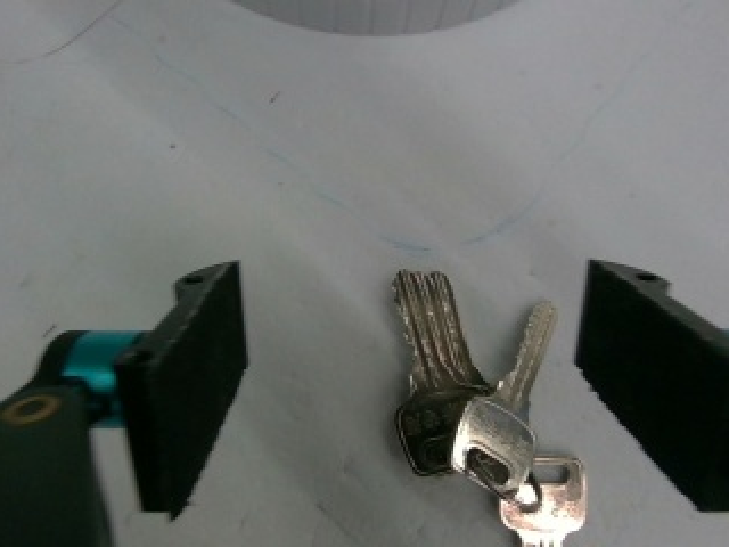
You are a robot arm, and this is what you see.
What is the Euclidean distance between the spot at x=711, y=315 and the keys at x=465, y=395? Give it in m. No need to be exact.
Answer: 0.08
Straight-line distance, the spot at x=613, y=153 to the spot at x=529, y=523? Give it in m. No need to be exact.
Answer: 0.11
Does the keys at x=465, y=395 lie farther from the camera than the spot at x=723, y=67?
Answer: no
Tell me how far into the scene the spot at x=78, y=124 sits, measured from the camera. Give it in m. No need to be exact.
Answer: 0.14
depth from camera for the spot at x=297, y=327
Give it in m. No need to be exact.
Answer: 0.13
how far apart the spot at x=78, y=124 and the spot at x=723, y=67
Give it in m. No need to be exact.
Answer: 0.19
